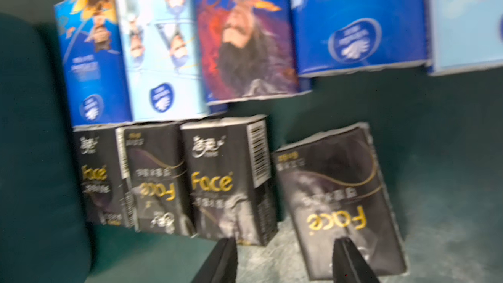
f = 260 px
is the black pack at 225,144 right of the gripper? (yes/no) no
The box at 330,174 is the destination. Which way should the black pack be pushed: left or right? right
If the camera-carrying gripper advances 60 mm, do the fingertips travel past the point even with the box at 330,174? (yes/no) yes
